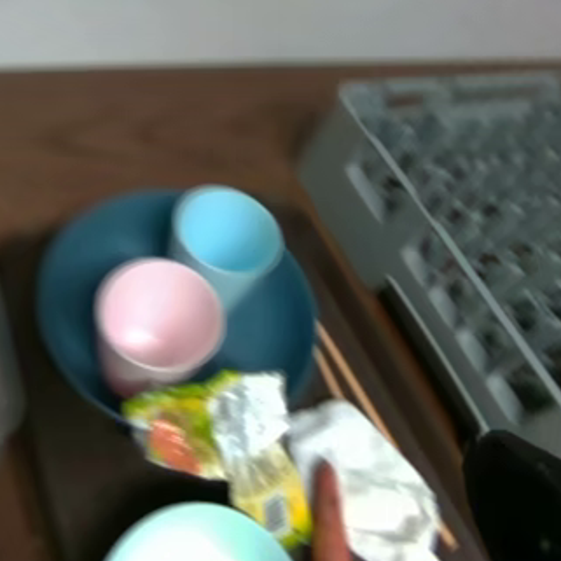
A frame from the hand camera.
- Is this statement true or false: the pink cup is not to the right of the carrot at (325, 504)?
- True
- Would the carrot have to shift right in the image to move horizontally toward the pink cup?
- No
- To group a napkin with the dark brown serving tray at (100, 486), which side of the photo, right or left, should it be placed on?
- Left
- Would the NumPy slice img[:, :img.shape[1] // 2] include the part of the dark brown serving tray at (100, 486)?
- Yes
